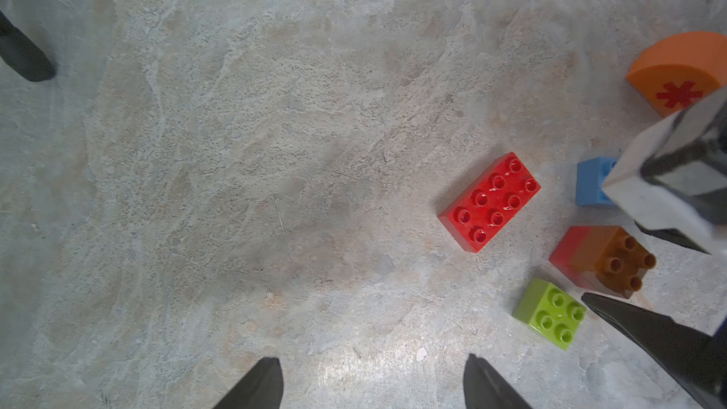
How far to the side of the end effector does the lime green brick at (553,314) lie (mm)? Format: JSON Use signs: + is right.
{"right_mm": 120}

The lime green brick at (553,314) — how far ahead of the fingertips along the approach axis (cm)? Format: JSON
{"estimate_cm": 7.3}

